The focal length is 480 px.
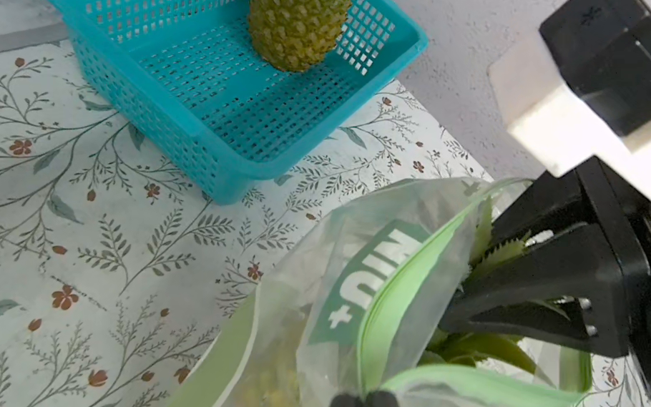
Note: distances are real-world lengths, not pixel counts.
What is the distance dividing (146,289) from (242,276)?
0.075 metres

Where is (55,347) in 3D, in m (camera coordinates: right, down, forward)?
(-0.179, 0.088, 0.359)

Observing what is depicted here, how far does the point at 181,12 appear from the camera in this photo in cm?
56.4

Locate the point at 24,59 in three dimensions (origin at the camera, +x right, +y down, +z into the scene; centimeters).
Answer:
(-27.5, -12.9, 46.4)

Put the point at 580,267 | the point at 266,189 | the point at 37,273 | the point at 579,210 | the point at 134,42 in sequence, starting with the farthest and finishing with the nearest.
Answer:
the point at 134,42, the point at 266,189, the point at 37,273, the point at 579,210, the point at 580,267

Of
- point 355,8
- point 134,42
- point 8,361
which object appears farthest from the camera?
point 355,8

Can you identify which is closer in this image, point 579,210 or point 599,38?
point 599,38

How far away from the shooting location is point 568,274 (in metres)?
0.174

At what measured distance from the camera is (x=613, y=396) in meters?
0.524

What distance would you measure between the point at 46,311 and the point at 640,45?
389 millimetres

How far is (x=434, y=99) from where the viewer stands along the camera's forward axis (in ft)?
2.441

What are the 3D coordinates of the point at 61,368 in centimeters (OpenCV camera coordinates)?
(-17.2, 9.9, 35.4)

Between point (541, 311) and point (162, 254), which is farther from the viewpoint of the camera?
point (162, 254)

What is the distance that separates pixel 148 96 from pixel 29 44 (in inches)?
8.16

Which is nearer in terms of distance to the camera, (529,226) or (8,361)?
(529,226)

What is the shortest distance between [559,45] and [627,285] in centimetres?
8.9

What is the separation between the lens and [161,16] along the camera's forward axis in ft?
1.785

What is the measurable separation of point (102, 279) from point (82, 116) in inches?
6.01

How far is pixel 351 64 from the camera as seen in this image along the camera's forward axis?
661 millimetres

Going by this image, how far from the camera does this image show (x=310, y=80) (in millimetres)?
622

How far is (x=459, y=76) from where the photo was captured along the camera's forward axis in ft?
2.290

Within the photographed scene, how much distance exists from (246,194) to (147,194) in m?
0.087

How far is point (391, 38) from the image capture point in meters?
0.610
